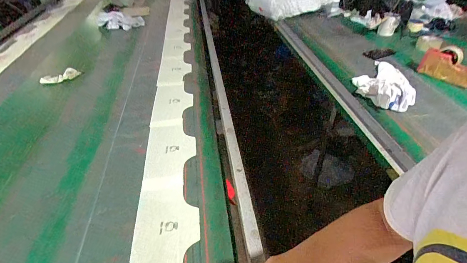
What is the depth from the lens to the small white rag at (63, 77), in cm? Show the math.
Opposite edges: (40, 84), (77, 70)
True span parallel to the image plane ~ 17.2 cm
Span in the image = sqrt((77 - 40)**2 + (84 - 70)**2) = 40 px
Focal length ~ 260 px
Distance from the camera = focal length * true span / span in the image = 260 * 17.2 / 40 = 111.8 cm
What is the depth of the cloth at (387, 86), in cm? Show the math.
Opposite edges: (354, 77), (406, 111)
True span parallel to the image plane ~ 25.4 cm
Span in the image = sqrt((406 - 354)**2 + (111 - 77)**2) = 62 px
Distance from the camera = focal length * true span / span in the image = 260 * 25.4 / 62 = 106.5 cm
